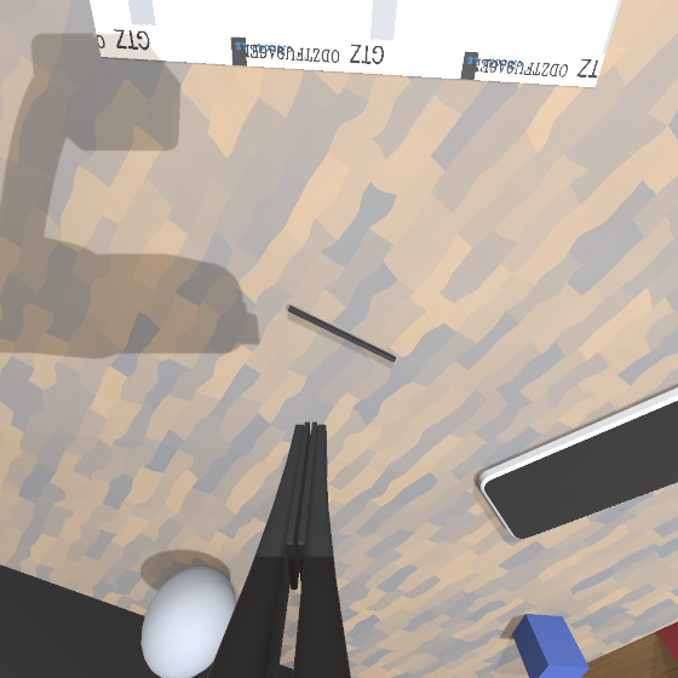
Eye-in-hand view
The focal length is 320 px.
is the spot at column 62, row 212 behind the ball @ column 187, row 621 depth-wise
nope
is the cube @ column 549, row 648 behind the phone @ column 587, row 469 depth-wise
yep
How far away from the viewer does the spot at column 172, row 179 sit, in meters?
0.153 meters
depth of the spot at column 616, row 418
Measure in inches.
8.1 inches
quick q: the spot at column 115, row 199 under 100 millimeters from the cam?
nope
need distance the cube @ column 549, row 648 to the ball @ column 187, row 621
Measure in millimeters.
308 millimeters
